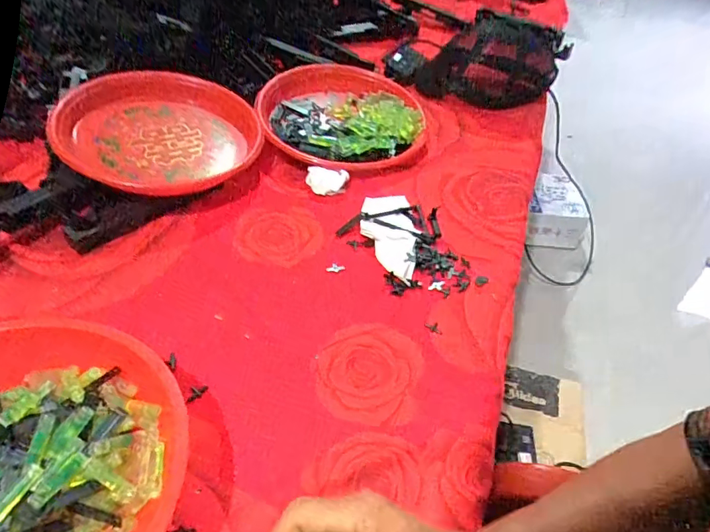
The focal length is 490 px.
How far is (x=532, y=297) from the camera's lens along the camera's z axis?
1.341 meters

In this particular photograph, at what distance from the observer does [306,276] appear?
0.552m

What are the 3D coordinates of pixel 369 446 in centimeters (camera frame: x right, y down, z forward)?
(1.2, 14.8, 40.7)

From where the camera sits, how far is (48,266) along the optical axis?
1.782 feet

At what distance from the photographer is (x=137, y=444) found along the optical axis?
0.360 meters

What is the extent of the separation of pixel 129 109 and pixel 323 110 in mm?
290

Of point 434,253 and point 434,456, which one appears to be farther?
point 434,253

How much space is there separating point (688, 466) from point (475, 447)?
0.158m

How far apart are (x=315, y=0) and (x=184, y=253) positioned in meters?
0.754

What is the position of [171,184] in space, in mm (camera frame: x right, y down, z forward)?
(-229, -101, 618)

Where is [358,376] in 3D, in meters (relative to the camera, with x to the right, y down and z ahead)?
(0.003, 0.103, 0.461)

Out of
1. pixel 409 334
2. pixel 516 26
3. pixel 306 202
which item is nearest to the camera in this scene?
pixel 409 334

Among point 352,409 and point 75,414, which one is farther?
point 352,409

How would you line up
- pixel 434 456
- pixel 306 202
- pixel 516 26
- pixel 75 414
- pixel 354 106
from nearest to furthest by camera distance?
1. pixel 75 414
2. pixel 434 456
3. pixel 306 202
4. pixel 354 106
5. pixel 516 26

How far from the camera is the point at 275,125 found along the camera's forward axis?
2.414ft

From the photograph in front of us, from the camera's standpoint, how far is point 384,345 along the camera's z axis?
49.0 centimetres

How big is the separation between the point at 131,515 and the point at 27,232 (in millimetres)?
385

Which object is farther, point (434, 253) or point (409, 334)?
point (434, 253)

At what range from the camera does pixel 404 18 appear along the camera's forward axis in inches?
41.66

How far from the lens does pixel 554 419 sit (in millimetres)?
794

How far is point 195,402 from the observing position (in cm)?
43.4

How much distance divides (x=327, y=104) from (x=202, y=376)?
0.525 meters

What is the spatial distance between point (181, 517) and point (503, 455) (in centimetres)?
49.0
